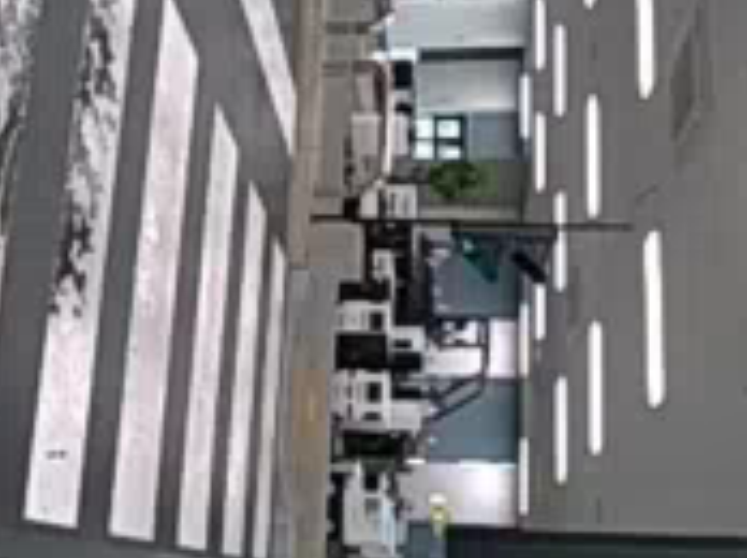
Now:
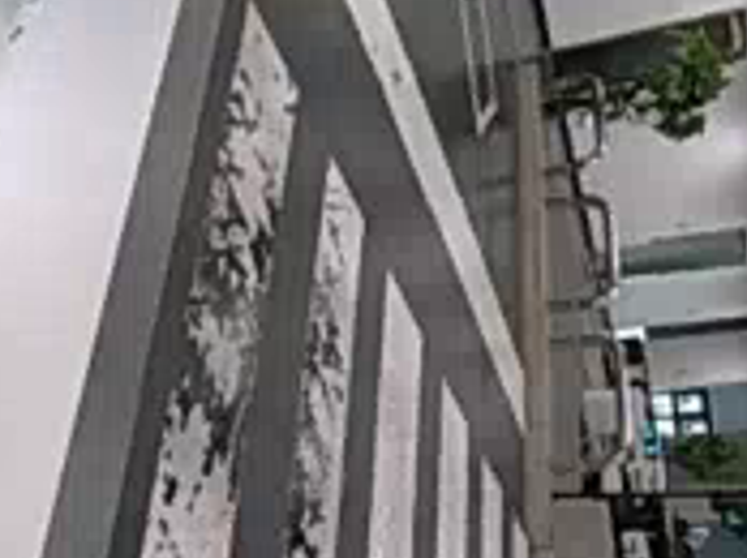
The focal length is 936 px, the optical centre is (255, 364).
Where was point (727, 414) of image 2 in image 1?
[480, 141]
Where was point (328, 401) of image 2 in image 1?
[100, 131]
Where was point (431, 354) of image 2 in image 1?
[206, 79]
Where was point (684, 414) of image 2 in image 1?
[443, 138]
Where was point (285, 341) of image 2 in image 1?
[57, 67]
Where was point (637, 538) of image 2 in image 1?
[385, 258]
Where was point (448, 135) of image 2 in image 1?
out of view
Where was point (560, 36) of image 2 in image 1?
out of view
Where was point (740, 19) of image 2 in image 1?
out of view
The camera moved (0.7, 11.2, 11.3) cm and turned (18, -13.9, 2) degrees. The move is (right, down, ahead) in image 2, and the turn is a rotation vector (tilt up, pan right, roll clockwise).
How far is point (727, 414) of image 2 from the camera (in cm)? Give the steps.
Same point in image 1: (480, 141)
Lens distortion: small
Corrected for the turn = (480, 141) rotated by (-18, 13.9, -2) degrees = (728, 422)
Disparity in y = 422 − 414 = 8 px, too small to triangulate
Depth ≈ 1085.7 cm
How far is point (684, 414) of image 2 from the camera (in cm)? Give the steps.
Same point in image 1: (443, 138)
Lens distortion: small
Corrected for the turn = (443, 138) rotated by (-18, 13.9, -2) degrees = (686, 421)
Disparity in y = 421 − 414 = 7 px, too small to triangulate
Depth ≈ 1101.6 cm
